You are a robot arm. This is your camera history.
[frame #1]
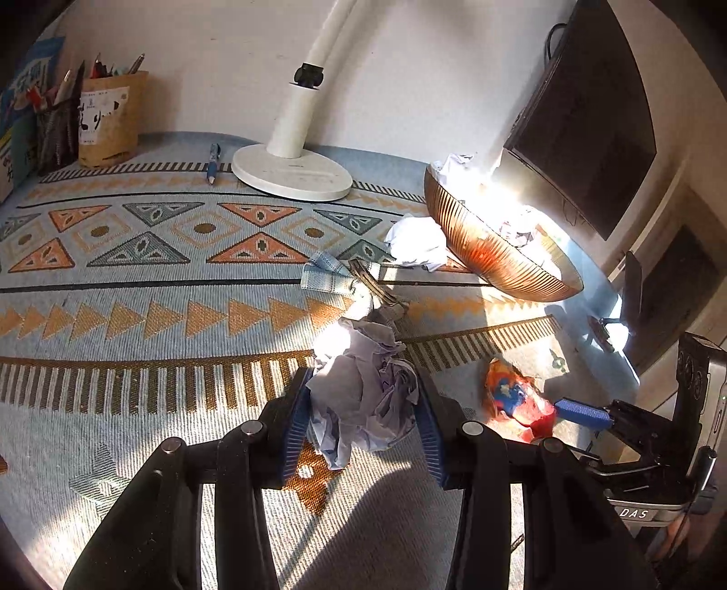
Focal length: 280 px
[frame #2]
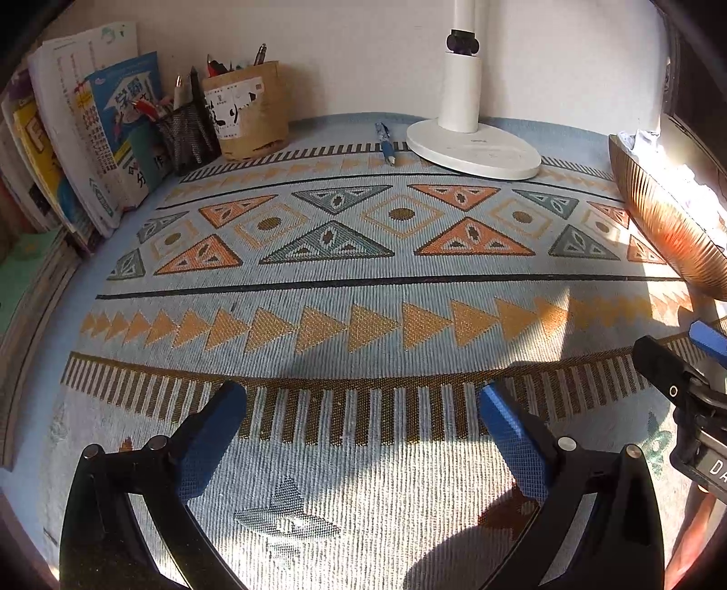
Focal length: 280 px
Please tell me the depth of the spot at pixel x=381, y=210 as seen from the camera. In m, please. 0.198
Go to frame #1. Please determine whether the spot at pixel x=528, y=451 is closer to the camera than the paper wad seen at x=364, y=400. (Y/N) Y
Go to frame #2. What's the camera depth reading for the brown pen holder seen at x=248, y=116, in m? 0.244
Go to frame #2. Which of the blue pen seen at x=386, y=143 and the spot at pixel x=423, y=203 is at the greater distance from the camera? blue pen seen at x=386, y=143
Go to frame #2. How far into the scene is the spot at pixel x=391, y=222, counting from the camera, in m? 0.189
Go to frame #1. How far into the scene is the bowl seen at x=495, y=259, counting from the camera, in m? 0.248
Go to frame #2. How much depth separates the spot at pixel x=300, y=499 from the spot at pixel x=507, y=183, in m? 0.131
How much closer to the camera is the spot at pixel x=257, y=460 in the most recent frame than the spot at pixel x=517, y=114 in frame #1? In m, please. 0.336
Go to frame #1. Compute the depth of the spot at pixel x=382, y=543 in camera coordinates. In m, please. 0.096
